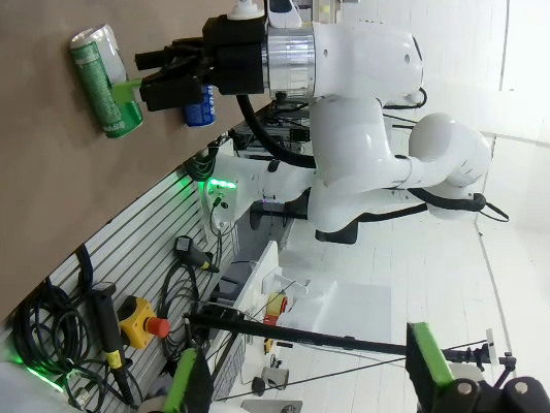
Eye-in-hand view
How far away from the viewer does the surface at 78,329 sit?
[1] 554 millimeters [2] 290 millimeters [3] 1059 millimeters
1

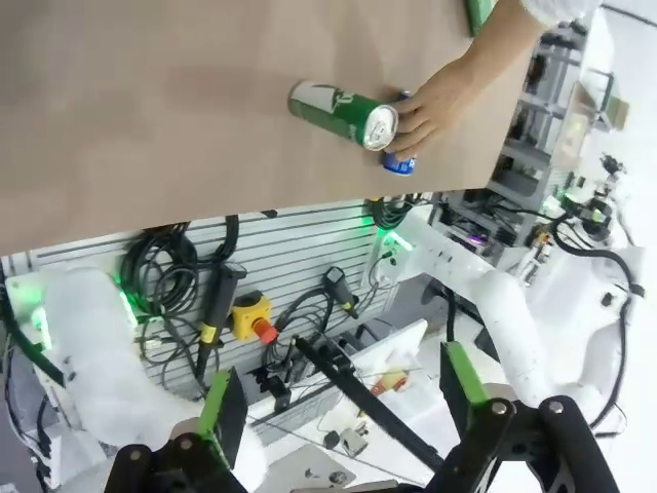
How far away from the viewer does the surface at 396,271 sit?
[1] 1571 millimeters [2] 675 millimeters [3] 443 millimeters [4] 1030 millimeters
4

